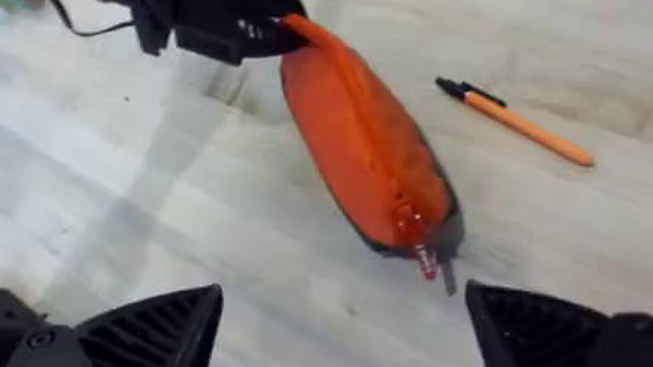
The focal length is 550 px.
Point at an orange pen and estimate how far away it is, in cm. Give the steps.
Position in the image: (477, 99)
Opposite edges: (439, 77), (592, 162)
Size in pixels = sqrt((592 - 439)^2 + (162 - 77)^2) = 175 px
Real size ≈ 14.5 cm
Distance from the camera = focal length * real size / size in pixels = 550 * 14.5 / 175 = 45.6 cm
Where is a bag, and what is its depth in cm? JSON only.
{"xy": [379, 167], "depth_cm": 36.4}
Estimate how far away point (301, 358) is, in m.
0.444
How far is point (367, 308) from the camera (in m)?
0.435
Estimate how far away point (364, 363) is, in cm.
42.2
